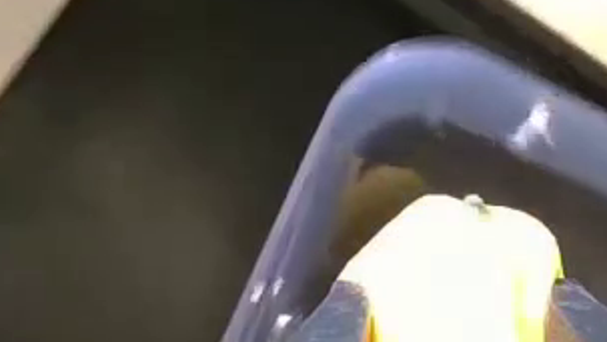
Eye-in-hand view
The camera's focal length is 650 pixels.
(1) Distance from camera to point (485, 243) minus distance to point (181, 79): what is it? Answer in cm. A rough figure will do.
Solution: approx. -11 cm
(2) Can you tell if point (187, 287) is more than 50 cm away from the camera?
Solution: no
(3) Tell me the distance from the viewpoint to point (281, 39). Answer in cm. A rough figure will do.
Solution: approx. 22 cm
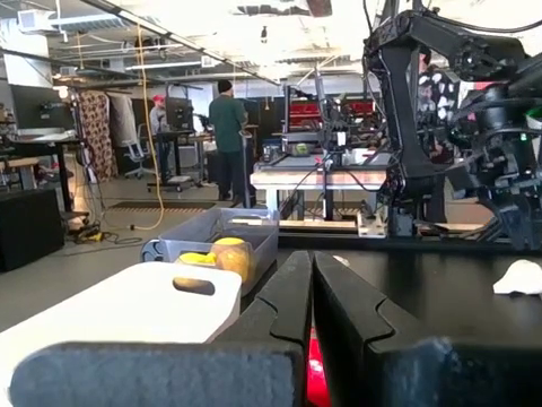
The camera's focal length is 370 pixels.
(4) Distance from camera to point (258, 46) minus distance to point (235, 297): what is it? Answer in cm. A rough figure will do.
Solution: approx. 450 cm
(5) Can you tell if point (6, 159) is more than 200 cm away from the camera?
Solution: yes
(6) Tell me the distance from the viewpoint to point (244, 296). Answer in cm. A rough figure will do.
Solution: approx. 52 cm
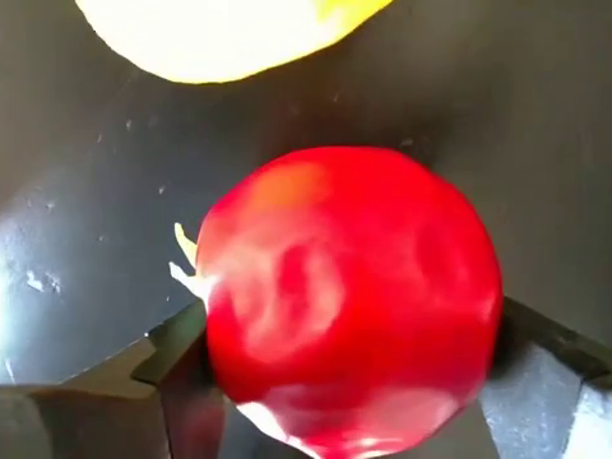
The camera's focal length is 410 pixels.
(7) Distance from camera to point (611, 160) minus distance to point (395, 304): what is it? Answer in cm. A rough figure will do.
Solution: approx. 5 cm
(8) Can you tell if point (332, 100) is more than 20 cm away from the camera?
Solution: no
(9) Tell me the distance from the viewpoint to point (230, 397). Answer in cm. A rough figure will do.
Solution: approx. 8 cm
